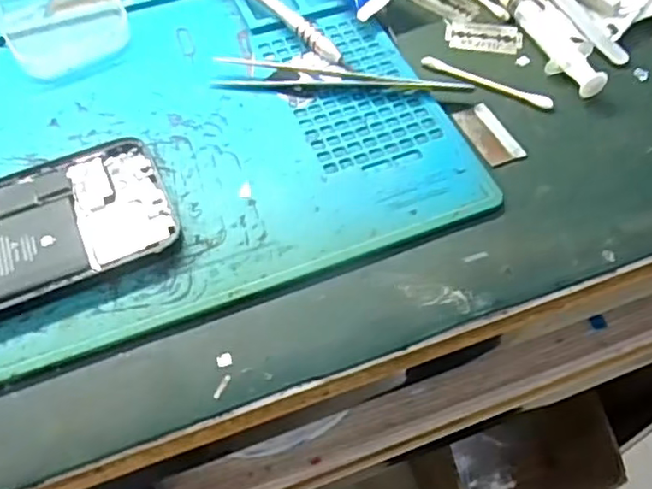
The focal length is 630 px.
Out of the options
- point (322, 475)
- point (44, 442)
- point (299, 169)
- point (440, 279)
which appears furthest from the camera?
point (322, 475)

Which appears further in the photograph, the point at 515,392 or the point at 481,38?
the point at 515,392

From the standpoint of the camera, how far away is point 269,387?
243 mm

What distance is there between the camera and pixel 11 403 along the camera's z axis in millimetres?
241

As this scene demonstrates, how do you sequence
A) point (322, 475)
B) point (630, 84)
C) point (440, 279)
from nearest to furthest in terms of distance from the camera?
point (440, 279)
point (630, 84)
point (322, 475)

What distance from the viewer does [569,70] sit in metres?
0.330

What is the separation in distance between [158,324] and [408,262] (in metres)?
0.107

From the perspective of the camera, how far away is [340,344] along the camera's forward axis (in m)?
0.252

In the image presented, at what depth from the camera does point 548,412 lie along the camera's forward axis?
0.939 metres

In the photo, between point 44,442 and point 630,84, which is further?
point 630,84

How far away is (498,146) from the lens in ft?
1.013

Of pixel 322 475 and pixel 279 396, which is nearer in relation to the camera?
pixel 279 396

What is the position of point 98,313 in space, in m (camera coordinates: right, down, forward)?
(-0.092, 0.028, 0.258)

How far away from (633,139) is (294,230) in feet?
0.570

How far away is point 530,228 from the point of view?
0.281 meters

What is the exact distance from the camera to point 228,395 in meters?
0.241

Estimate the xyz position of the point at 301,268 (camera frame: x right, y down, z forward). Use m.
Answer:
(-0.010, 0.010, 0.268)

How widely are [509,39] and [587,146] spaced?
0.084 m

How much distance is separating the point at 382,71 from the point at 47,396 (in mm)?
224

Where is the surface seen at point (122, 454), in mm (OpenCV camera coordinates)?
(-74, 77, 232)

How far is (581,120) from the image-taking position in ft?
1.045

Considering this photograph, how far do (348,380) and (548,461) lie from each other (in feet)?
2.697

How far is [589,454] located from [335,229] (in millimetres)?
644
